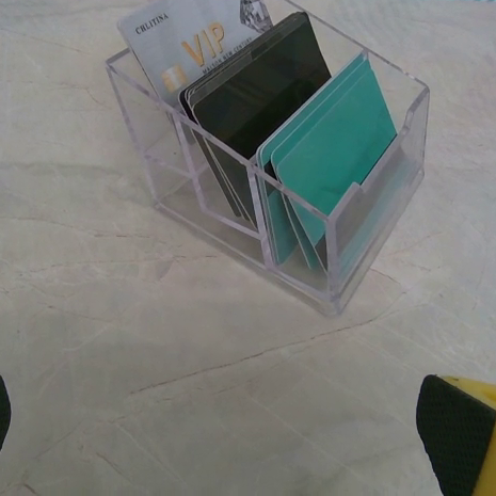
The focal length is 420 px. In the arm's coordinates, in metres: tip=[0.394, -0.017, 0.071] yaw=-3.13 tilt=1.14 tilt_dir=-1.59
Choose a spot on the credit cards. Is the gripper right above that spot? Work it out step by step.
Credit cards: at (333, 144)
Spot straight below the gripper: (201, 456)
Gap right in the image ≈ 0.049 m
Gap up in the image ≈ 0.102 m
Image right, in the arm's axes = (cos(yaw), sin(yaw)) = (cos(-3.13), sin(-3.13)) = (-1.000, -0.012)
Image up, in the arm's axes = (-sin(yaw), cos(yaw)) = (0.012, -1.000)
Move = gap right · image right + gap up · image up = 0.049 · (-1.000, -0.012) + 0.102 · (0.012, -1.000) = (-0.048, -0.103) m
New position = tip + move = (0.394, -0.017) + (-0.048, -0.103) = (0.346, -0.120) m
Length of the move = √((-0.048)² + (-0.103)²) = 0.114 m
Lined up (within 0.02 m)? 0.114 ≥ 0.02, so no
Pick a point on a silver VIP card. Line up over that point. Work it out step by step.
Silver VIP card: at (184, 43)
Spot straight below the gripper: (201, 456)
Gap right in the image ≈ -0.011 m
Gap up in the image ≈ 0.139 m
Image right, in the arm's axes = (cos(yaw), sin(yaw)) = (cos(-3.13), sin(-3.13)) = (-1.000, -0.012)
Image up, in the arm's axes = (-sin(yaw), cos(yaw)) = (0.012, -1.000)
Move = gap right · image right + gap up · image up = -0.011 · (-1.000, -0.012) + 0.139 · (0.012, -1.000) = (0.013, -0.139) m
New position = tip + move = (0.394, -0.017) + (0.013, -0.139) = (0.407, -0.156) m
Length of the move = √(0.013² + (-0.139)²) = 0.140 m
Lined up to begin with (within 0.02 m)? 0.140 ≥ 0.02, so no
